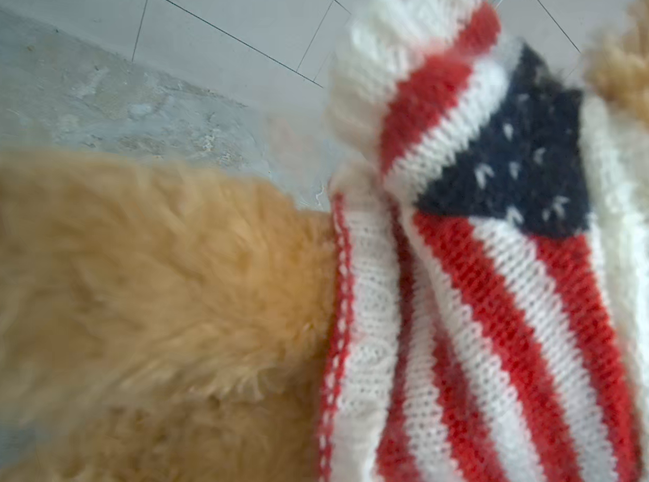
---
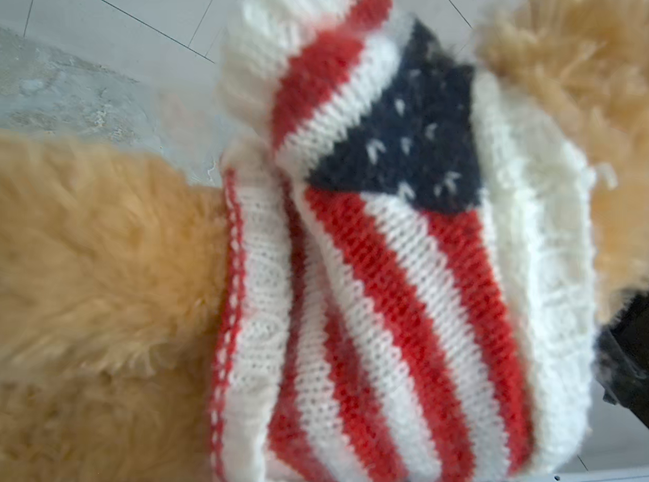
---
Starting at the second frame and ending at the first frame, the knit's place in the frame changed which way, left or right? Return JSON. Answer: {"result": "right"}
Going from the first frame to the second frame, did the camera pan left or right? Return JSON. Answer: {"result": "right"}
